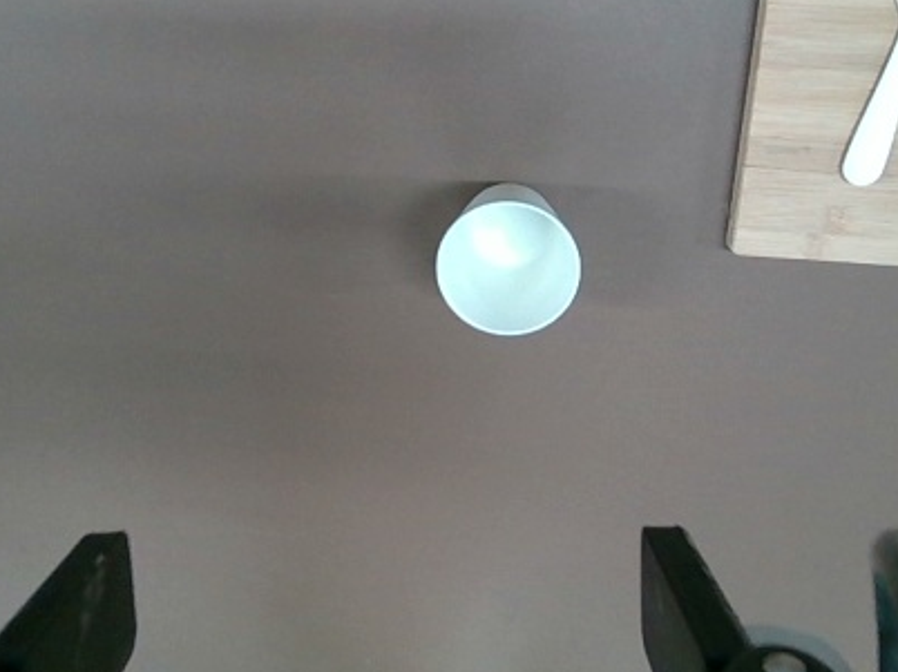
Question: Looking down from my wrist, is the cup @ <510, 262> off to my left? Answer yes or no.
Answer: no

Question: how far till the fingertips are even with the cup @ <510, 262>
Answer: 355 millimetres

